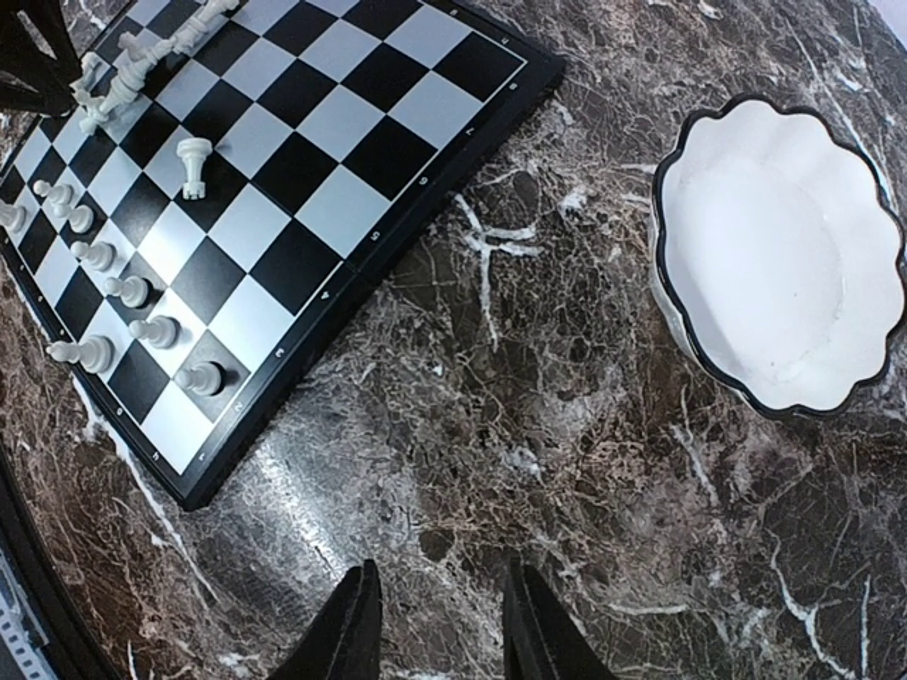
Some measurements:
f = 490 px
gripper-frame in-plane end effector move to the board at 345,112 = 4.6 cm to the left, 9.4 cm up
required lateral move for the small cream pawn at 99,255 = left
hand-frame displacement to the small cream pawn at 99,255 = 17.7 cm to the left, 3.8 cm up, 14.2 cm forward
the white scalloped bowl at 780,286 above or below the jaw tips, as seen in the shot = above
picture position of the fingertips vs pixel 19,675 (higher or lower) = higher
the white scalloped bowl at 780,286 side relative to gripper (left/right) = right
